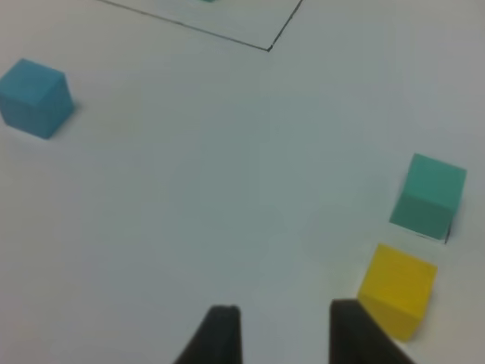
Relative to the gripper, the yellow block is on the right.
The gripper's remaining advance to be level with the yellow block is 8.1 in.
